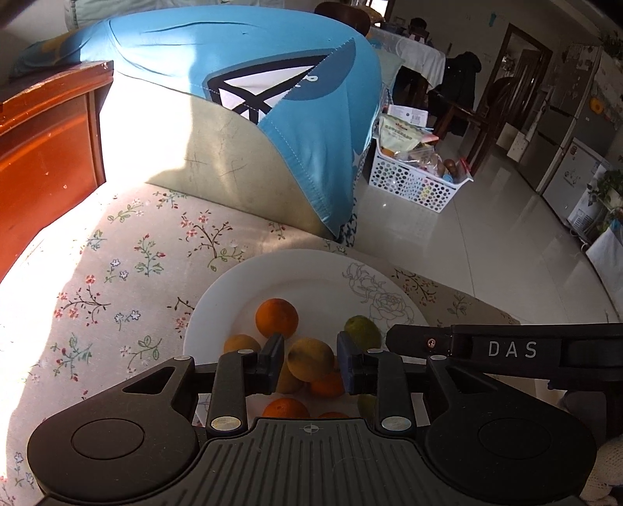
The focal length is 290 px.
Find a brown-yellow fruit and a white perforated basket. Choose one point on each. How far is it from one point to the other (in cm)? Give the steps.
Brown-yellow fruit: pixel (241, 341), depth ≈ 18.8 cm
White perforated basket: pixel (412, 183), depth ≈ 109.4 cm
Difference across the image ≈ 59.9 cm
Depth difference = 109.4 - 18.8 = 90.6 cm
Total distance = sqrt(difference across the image^2 + depth difference^2) = sqrt(59.9^2 + 90.6^2) = 108.6 cm
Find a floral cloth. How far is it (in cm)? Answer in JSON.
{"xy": [98, 301], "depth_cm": 20.1}
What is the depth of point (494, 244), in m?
1.17
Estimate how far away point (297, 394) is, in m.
0.19
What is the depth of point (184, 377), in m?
0.08
